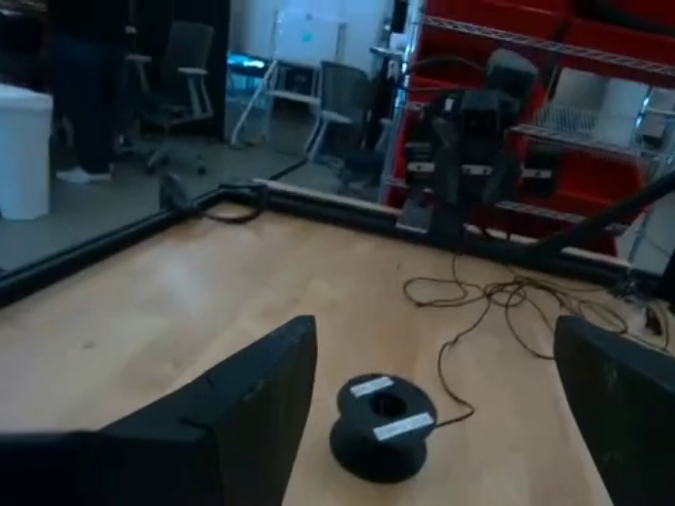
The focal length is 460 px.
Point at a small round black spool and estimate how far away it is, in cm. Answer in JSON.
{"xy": [383, 427], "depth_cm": 28.7}
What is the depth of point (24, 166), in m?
2.30
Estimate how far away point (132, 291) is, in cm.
43.9
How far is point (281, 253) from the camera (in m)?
0.59
